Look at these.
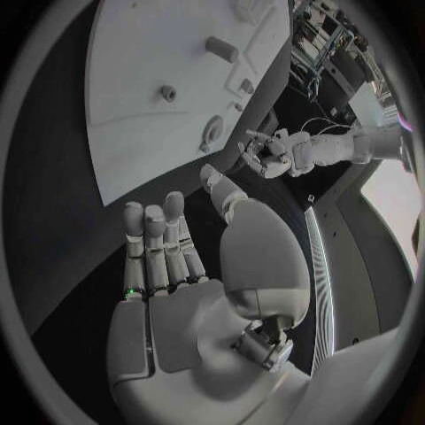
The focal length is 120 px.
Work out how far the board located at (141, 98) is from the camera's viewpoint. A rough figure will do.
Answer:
It's 9 centimeters away.
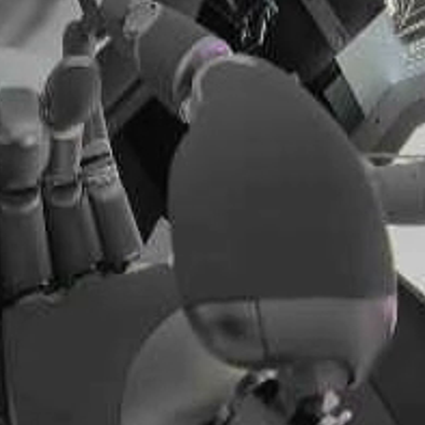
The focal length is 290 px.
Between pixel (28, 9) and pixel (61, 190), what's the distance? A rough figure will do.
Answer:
6 centimeters
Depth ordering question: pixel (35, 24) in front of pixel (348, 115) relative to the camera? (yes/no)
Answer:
yes
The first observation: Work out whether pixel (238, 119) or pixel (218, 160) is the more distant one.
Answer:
Farther: pixel (218, 160)
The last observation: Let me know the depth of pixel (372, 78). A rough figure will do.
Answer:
Roughly 291 centimeters from the viewpoint.
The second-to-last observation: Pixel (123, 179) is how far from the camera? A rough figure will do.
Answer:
Estimated at 14 centimeters.
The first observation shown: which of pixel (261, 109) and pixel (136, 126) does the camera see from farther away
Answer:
The more distant is pixel (261, 109).
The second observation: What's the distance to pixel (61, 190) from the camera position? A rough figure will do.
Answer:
About 10 centimeters from the camera.
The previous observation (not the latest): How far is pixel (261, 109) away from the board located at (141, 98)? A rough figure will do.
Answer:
57 centimeters
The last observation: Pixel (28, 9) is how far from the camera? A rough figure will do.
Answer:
9 centimeters, roughly.
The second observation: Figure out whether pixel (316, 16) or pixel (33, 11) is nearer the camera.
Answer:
Pixel (33, 11) is closer to the camera.
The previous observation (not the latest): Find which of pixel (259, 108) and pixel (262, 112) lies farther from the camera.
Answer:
Pixel (262, 112) is deeper.
